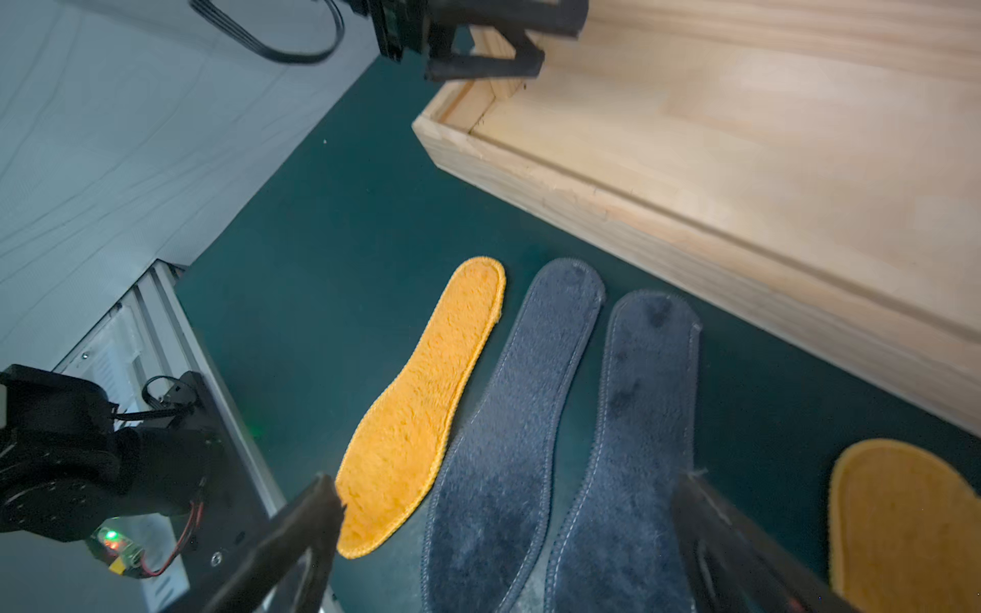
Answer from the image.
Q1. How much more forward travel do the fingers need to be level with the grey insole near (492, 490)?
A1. 9.9 centimeters or so.

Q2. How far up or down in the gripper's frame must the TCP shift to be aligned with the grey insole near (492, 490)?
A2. You'd move 13.4 centimeters down.

